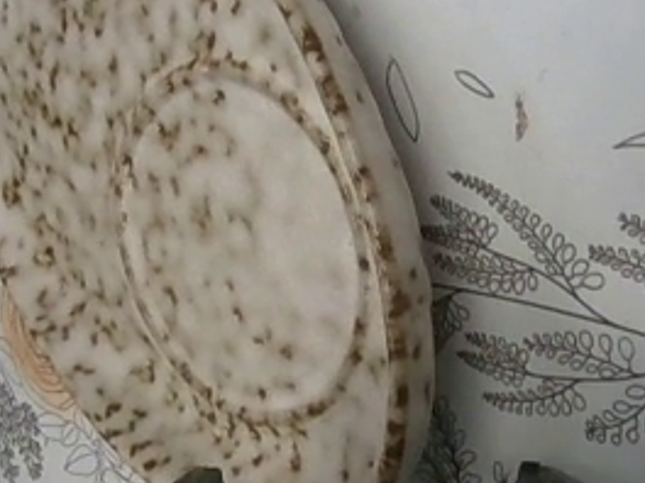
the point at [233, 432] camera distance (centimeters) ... 18.8
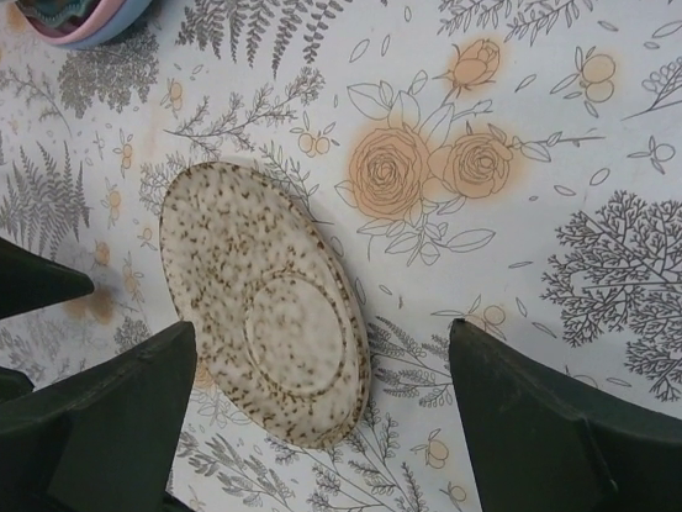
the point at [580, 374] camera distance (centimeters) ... 18.4
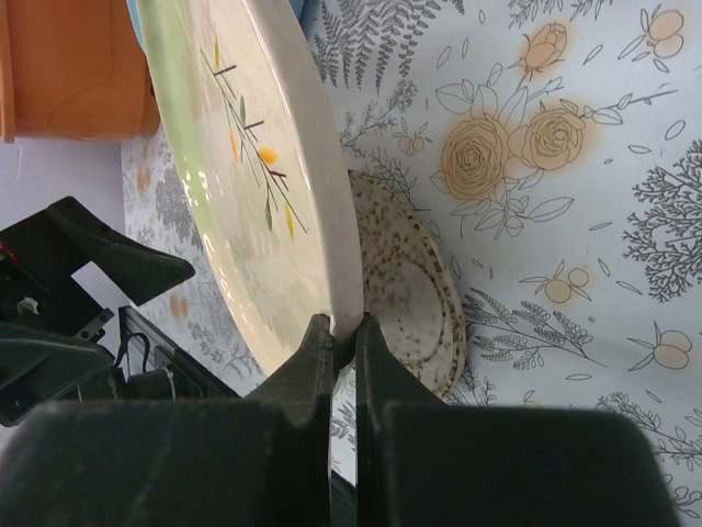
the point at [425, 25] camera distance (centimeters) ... 23.4
